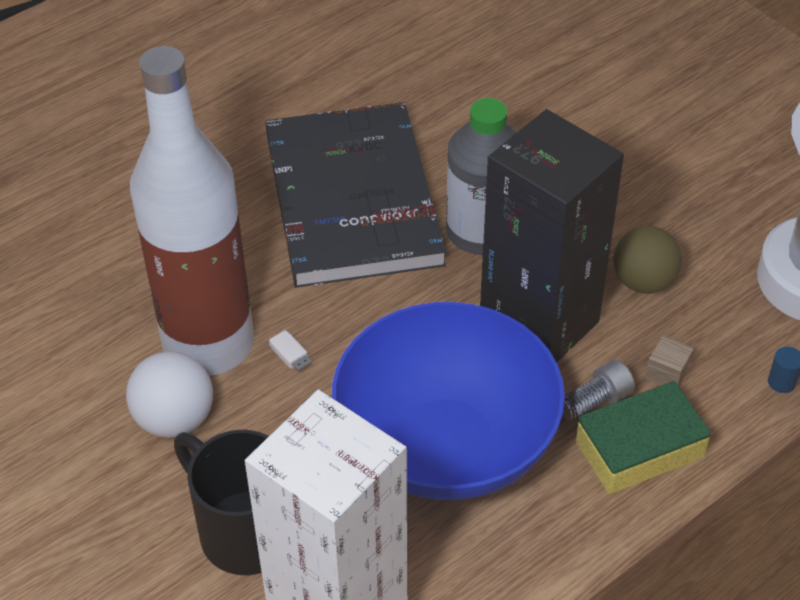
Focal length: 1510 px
Kindly provide the distance between the cylinder near (785,370) and the ball near (647,259). Answer: ~14 centimetres.
What distance is the box near (550,229) from the camera at? Answer: ~111 centimetres.
distance from camera to the ball near (647,259)? Answer: ~124 centimetres.
Would you say the cylinder near (785,370) lies more than 300 centimetres from where the camera is? Answer: No.
Which one is closer up, the spot at (235,431) or the spot at (320,158)? Answer: The spot at (235,431).
Does the plug near (290,351) sit beyond the 50 centimetres mark from the camera? Answer: Yes.
the depth at the spot at (707,332)? Answer: ~125 centimetres.
